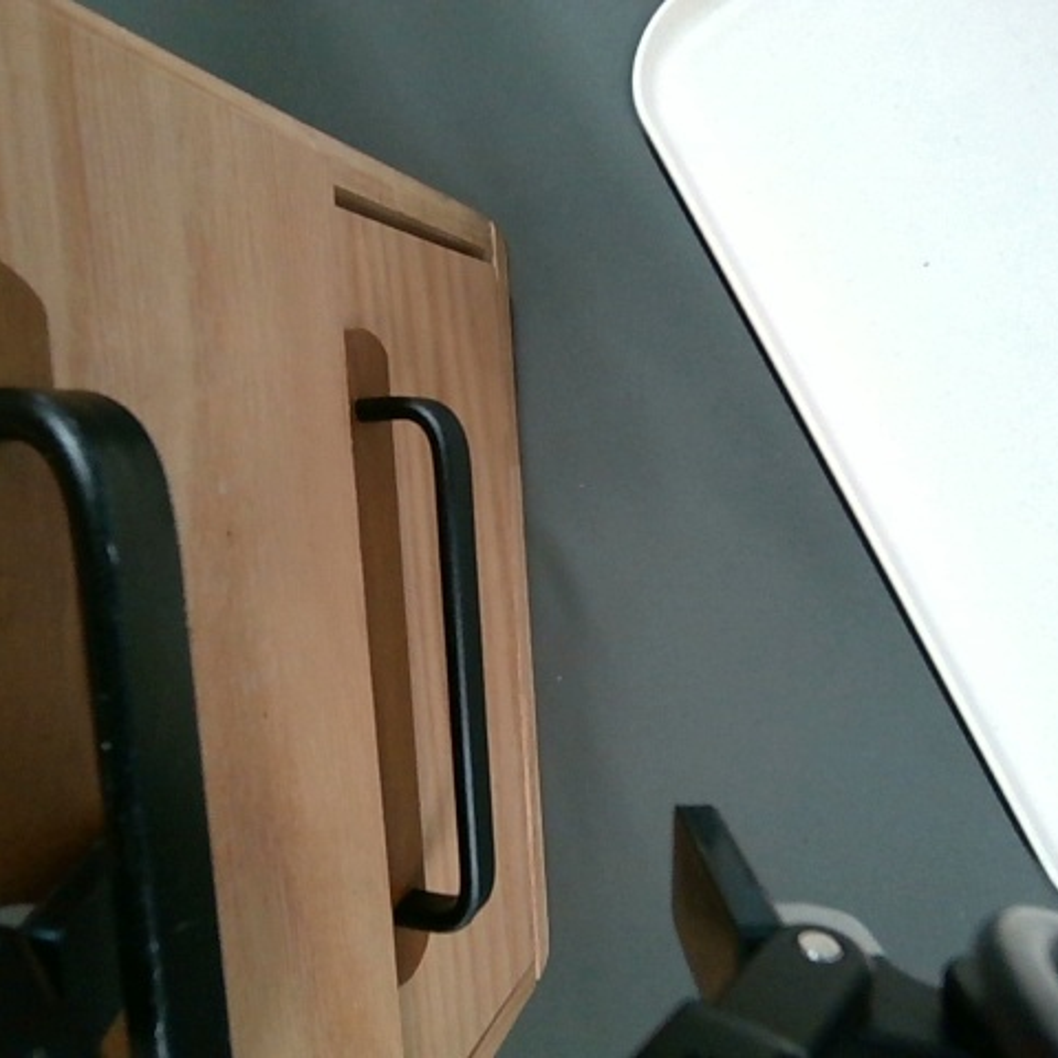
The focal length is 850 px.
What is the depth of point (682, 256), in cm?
34.0
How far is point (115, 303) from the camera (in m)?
0.170
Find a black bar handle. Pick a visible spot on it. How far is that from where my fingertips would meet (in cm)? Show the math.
Where the fingertips would meet: at (413, 821), depth ≈ 15.5 cm
Black bar handle: at (106, 463), depth ≈ 12.1 cm
Forward = object depth - fingertip depth = 12.1 - 15.5 = -3.4 cm
Right of the fingertips ≈ -4.2 cm
Down from the fingertips ≈ -6.3 cm
Straight-line distance = √(forward² + right² + down²) = √((-3.4)² + (-4.2)² + (-6.3)²) = 8.3 cm
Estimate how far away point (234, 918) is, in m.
0.185
